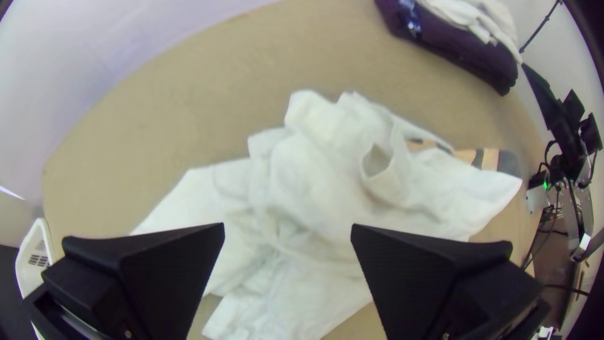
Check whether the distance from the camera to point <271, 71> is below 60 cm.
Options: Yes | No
Yes
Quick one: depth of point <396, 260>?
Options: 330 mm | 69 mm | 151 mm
69 mm
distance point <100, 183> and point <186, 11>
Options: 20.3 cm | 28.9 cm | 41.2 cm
41.2 cm
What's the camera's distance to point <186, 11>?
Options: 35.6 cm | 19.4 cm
35.6 cm
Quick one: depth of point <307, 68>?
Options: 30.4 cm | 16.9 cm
30.4 cm
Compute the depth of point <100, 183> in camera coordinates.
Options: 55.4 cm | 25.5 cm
25.5 cm
